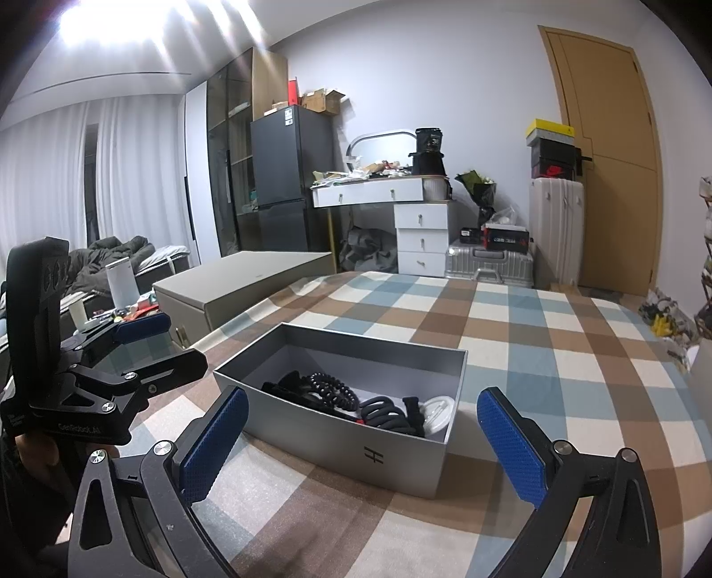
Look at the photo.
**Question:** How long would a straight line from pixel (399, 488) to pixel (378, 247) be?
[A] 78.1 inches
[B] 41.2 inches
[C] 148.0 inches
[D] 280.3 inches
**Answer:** [A] 78.1 inches

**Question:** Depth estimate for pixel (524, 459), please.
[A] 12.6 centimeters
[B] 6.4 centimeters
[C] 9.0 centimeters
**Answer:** [B] 6.4 centimeters

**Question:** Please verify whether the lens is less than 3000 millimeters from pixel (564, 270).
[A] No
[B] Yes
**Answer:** [B] Yes

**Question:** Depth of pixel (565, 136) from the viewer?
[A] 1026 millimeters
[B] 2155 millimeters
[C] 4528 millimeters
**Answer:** [A] 1026 millimeters

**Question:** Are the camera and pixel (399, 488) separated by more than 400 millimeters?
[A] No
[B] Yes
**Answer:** [A] No

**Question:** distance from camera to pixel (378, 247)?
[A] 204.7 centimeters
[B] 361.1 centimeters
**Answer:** [A] 204.7 centimeters

